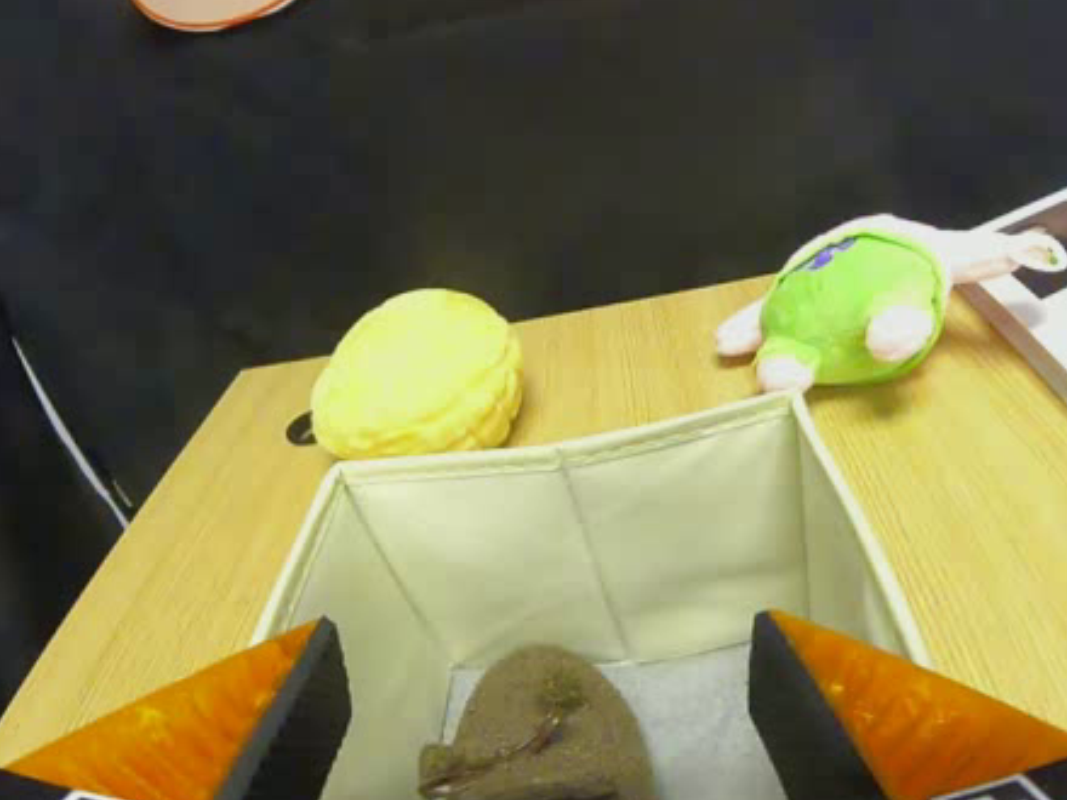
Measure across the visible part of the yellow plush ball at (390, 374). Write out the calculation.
Physical size ≈ 14.4 cm
Opposite edges: (316, 382), (521, 362)
Size in the image = √((521 − 316)² + (382 − 362)²) = 206 px
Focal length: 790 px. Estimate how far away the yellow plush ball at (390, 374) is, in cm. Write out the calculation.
Distance = focal length × physical size / size in the image = 790 × 14.4 / 206 = 55.2 cm
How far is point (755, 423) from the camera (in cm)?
28.9
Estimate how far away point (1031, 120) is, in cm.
70.4
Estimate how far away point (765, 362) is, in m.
0.507
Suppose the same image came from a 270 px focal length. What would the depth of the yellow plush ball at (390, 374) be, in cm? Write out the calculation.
Distance = focal length × physical size / size in the image = 270 × 14.4 / 206 = 18.9 cm
